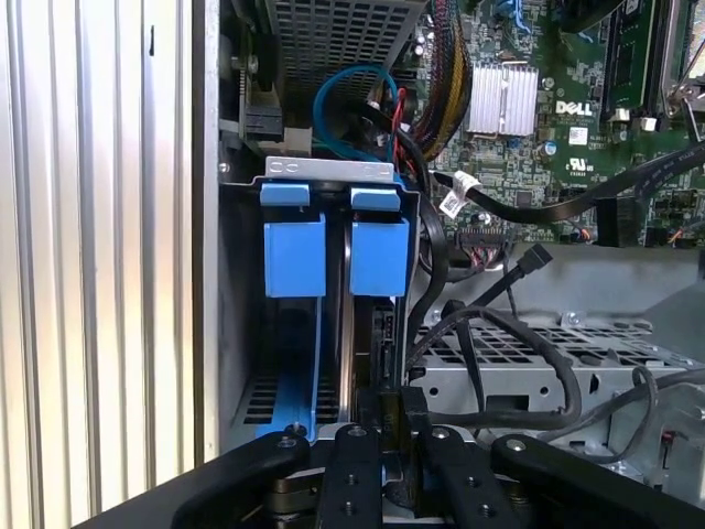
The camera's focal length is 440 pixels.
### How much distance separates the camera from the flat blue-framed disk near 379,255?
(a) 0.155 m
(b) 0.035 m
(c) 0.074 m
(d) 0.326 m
a

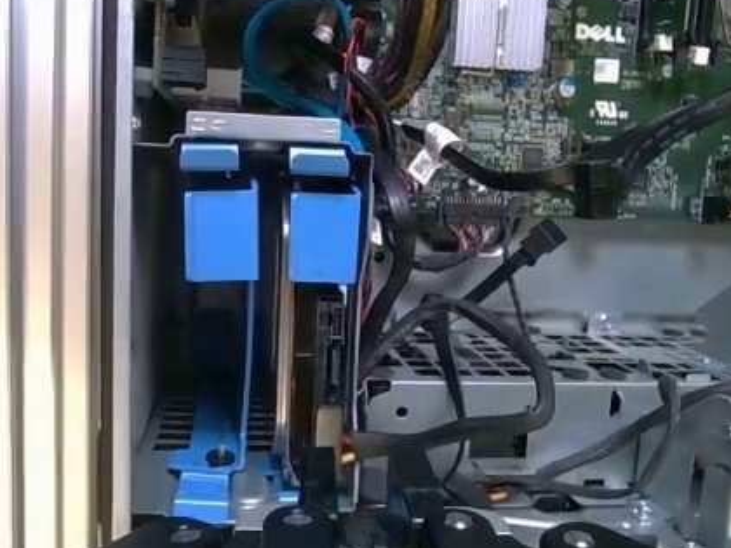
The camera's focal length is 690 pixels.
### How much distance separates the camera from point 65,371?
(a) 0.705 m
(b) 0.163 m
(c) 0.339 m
c

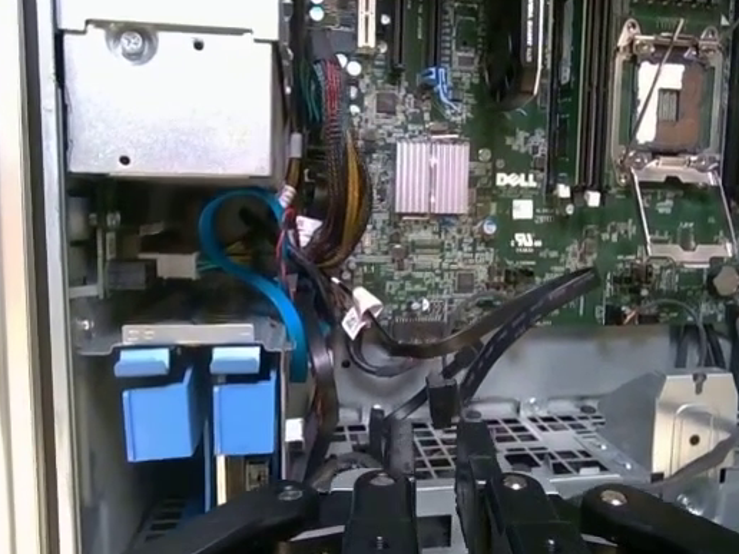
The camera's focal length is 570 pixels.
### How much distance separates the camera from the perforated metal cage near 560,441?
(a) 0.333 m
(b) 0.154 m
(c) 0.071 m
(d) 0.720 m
a

